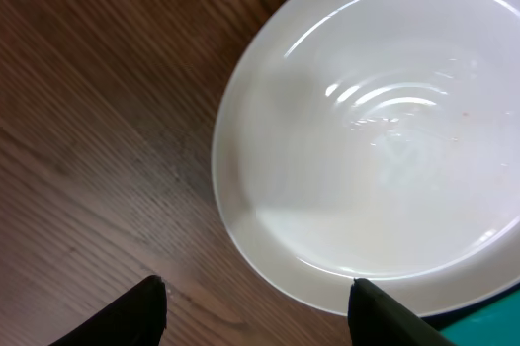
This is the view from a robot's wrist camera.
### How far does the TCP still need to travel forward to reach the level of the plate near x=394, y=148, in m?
Roughly 0.089 metres.

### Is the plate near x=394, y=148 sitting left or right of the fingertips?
Right, that's it.

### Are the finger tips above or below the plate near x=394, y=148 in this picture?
The finger tips appear below the plate near x=394, y=148 in the picture.

